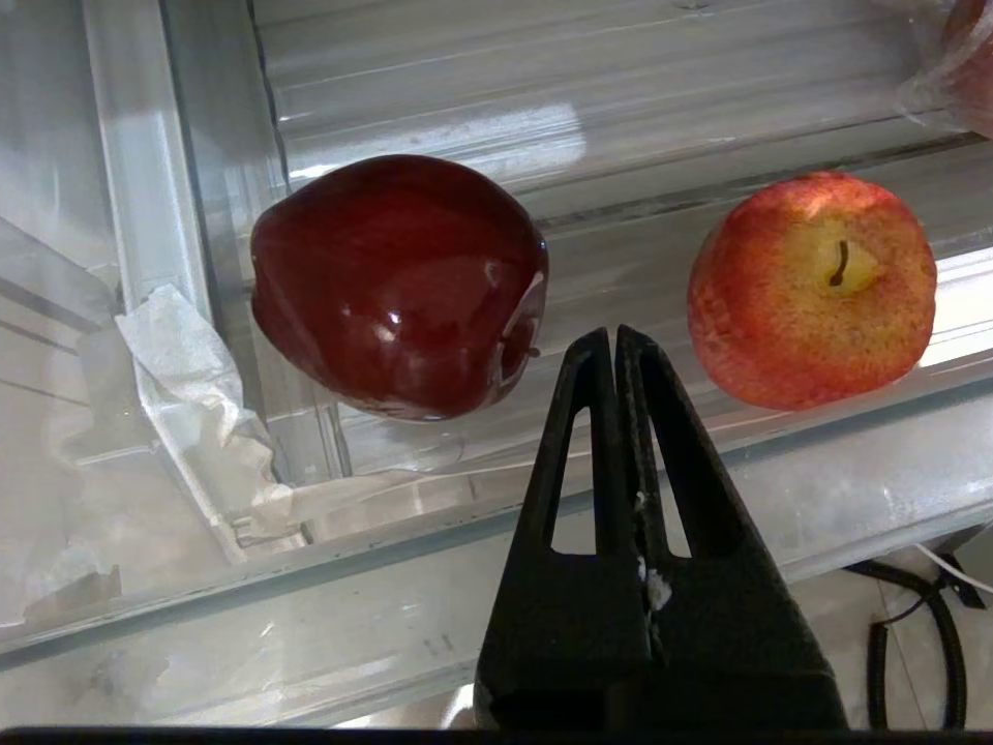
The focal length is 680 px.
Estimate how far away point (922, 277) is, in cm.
19.2
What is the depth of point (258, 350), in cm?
21.6
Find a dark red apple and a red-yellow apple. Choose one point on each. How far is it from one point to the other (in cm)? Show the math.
Dark red apple: pixel (398, 285), depth ~ 17.9 cm
Red-yellow apple: pixel (812, 289), depth ~ 18.9 cm
Gap in the image plane ~ 11.4 cm
Depth gap = 18.9 - 17.9 = 1.0 cm
Distance = sqrt(gap in the image plane**2 + depth gap**2) = sqrt(11.4**2 + 1.0**2) = 11.4 cm
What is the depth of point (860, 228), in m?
0.191
